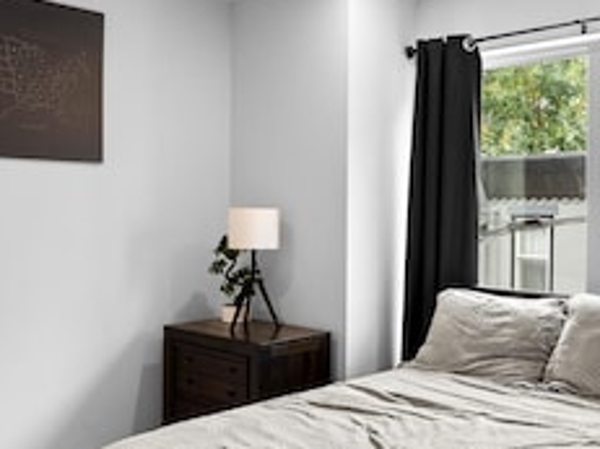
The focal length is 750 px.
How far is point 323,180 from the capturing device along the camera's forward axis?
377 cm

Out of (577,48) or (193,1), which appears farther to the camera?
(193,1)

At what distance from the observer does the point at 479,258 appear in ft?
12.1

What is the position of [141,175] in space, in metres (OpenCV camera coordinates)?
(-0.77, -0.26, 4.01)

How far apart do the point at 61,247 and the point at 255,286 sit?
3.15ft

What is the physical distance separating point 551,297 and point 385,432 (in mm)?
1312

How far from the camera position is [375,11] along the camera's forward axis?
3751mm

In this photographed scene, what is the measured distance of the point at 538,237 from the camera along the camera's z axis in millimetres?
3529

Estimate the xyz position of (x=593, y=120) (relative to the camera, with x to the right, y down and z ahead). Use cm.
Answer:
(137, -48, 327)

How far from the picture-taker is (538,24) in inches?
133

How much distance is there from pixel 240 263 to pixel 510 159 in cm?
158

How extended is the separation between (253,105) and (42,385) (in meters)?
1.73

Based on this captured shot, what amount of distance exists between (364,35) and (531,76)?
86 centimetres

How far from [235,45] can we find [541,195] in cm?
193

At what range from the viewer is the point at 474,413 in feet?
8.21

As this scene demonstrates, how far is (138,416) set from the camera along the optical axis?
409 cm

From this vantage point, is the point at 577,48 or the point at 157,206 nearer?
the point at 577,48

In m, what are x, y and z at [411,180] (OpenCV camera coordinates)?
(0.59, -0.23, 3.76)

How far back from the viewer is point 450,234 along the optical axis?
3617mm

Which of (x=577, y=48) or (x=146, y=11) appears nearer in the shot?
(x=577, y=48)

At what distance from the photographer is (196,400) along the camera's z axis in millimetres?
3812
